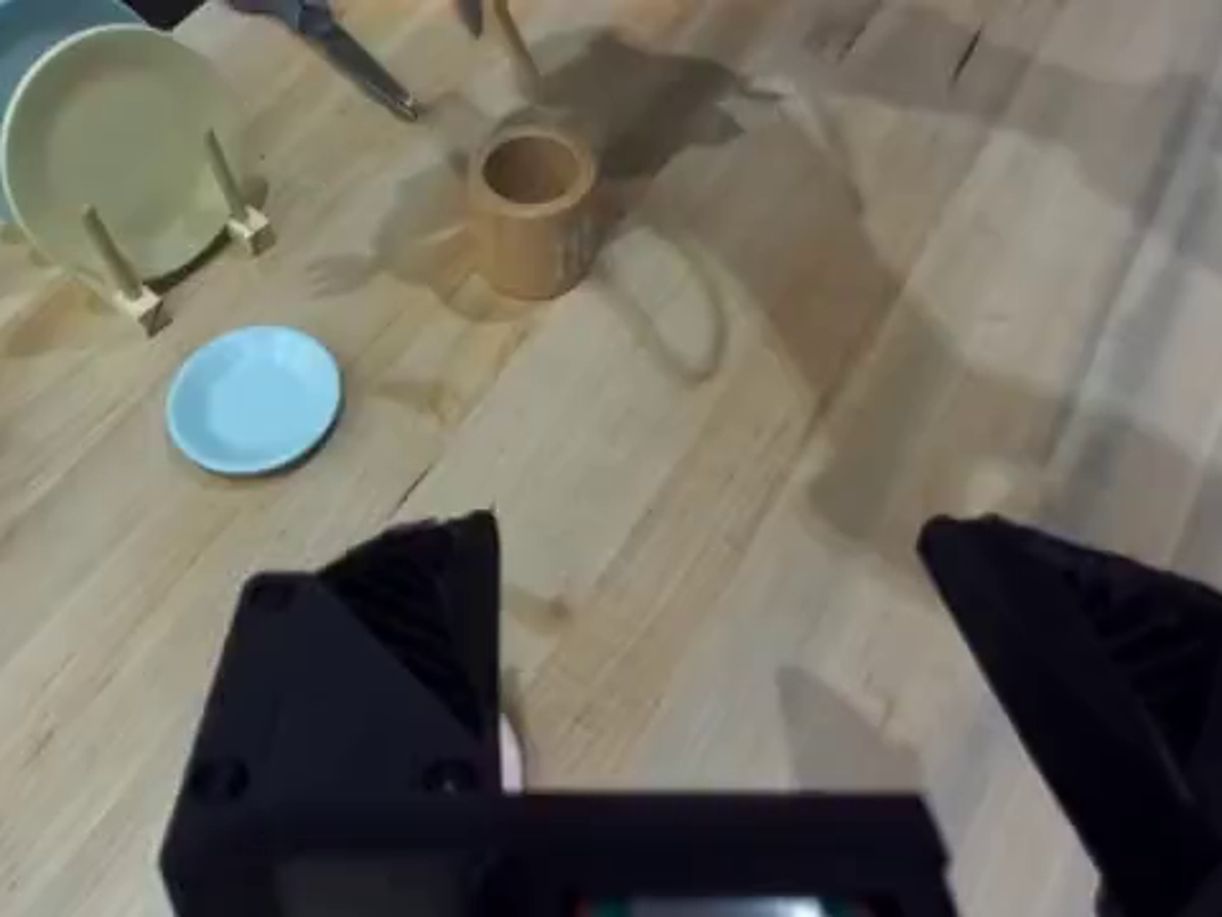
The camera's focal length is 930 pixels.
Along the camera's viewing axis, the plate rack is 0.445 metres out.
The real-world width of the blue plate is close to 0.081 metres.
